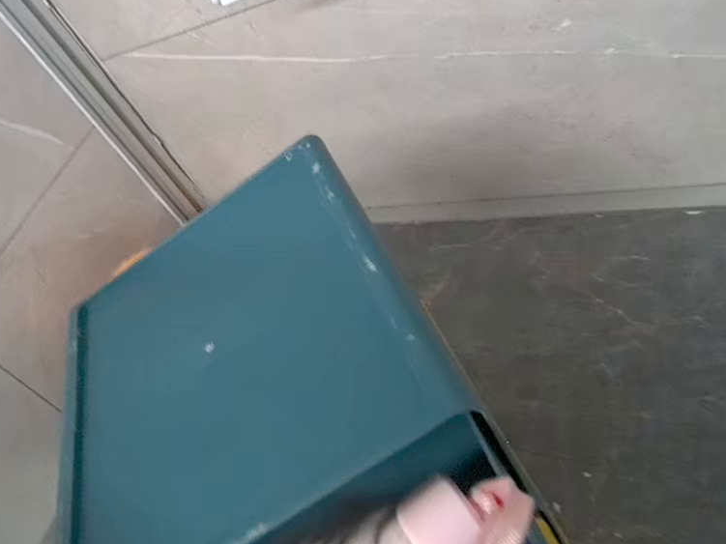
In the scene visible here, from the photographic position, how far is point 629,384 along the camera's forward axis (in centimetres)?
44.7

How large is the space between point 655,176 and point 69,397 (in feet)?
1.504

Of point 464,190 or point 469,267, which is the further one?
point 464,190

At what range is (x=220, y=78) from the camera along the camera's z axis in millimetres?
643

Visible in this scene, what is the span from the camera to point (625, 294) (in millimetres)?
487

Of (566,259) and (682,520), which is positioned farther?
(566,259)

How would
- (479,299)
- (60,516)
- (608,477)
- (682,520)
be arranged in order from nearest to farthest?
(60,516), (682,520), (608,477), (479,299)

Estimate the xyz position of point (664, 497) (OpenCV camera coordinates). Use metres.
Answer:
(0.170, 0.120, 0.397)

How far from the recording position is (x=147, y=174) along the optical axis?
77.9cm

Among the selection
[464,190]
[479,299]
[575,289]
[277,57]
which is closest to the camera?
[575,289]

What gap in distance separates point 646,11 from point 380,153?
0.864 ft

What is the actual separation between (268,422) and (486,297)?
0.317 metres

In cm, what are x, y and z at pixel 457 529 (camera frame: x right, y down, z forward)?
(3.0, 8.0, 22.3)

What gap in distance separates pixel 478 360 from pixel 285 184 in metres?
0.233

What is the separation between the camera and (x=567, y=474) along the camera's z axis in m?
0.428

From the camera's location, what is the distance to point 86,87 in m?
0.694

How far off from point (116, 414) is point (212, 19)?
397 mm

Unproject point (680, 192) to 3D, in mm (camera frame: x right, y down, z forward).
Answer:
(237, -57, 525)

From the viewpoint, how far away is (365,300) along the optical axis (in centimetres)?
27.0

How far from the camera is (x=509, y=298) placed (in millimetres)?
532

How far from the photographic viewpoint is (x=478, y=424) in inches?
9.13

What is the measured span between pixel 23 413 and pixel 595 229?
58.3 cm

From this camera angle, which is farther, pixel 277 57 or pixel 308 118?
pixel 308 118
